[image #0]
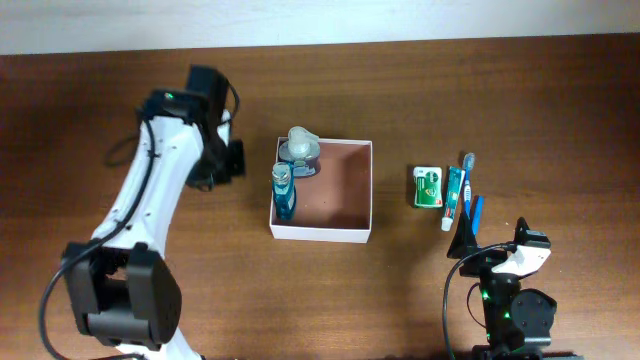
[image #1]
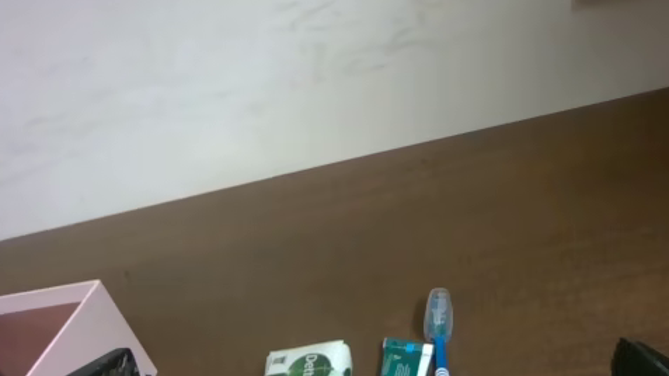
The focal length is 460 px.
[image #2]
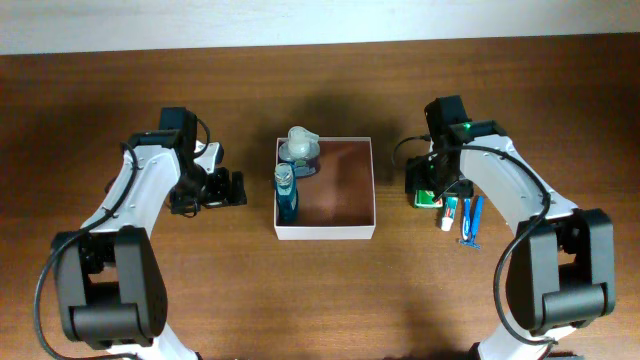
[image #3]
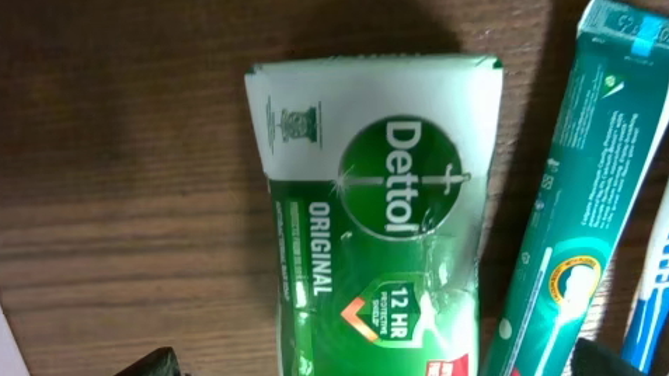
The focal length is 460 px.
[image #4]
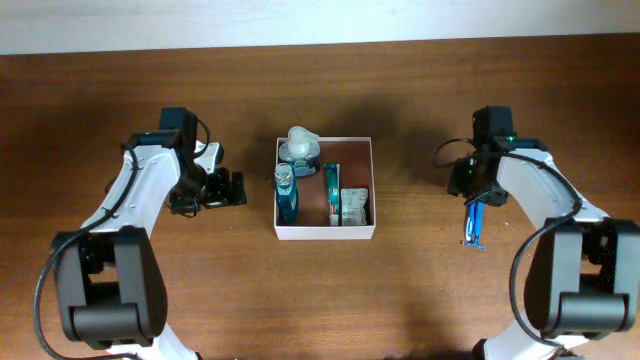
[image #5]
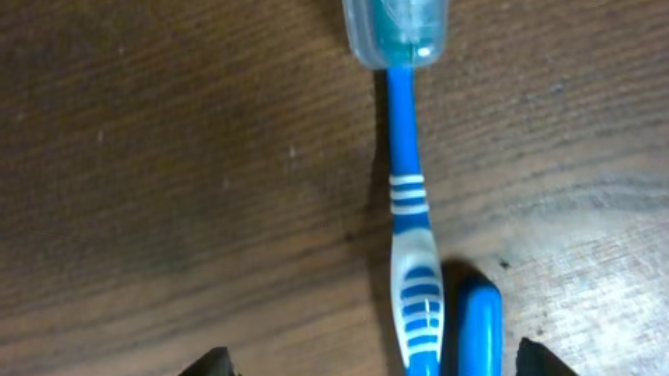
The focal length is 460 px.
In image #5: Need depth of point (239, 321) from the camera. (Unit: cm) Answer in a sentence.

Relative to the camera, point (239, 321) sits at a depth of 12.7 centimetres.

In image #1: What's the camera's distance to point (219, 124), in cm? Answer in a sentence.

Point (219, 124) is at a depth of 60.3 centimetres.

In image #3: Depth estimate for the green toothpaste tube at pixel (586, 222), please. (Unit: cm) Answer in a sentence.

Seen from the camera, the green toothpaste tube at pixel (586, 222) lies at a depth of 11.5 centimetres.

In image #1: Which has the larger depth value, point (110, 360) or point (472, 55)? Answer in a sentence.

Given point (110, 360) and point (472, 55), the farther one from the lens is point (472, 55).

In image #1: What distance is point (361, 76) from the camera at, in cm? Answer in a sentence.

From the look of it, point (361, 76) is 58.5 centimetres from the camera.

